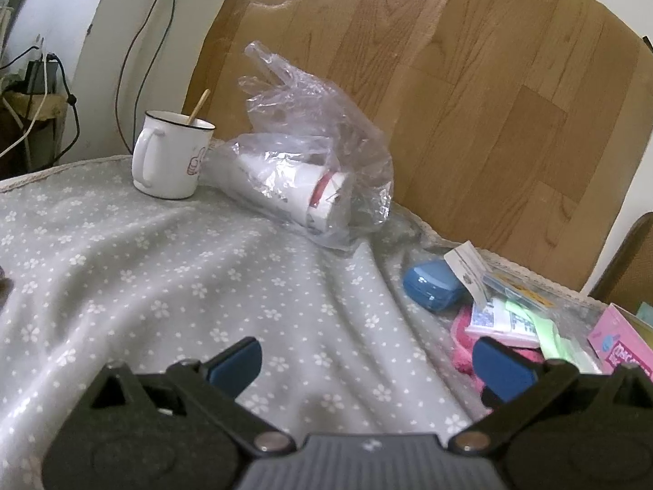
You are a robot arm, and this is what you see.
Question: What distance separates the blue case at pixel (432, 286) from the camera? (Unit: centimetres) Return JSON.
Answer: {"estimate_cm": 31.6}

Question: How broad is the blue case at pixel (432, 286)? (Unit: centimetres) Return JSON.
Answer: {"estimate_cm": 4.8}

Question: Give me the depth of the white mug at pixel (170, 149). (Unit: centimetres) Return JSON.
Answer: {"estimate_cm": 28.7}

Question: Distance from the wooden board at pixel (516, 99) to the white mug at pixel (170, 149)? (Unit: centimetres) Return JSON.
Answer: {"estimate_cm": 44.5}

Question: Where along the depth axis is the wooden board at pixel (516, 99), counting from the camera? (Unit: centimetres) Return JSON.
Answer: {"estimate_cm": 41.4}

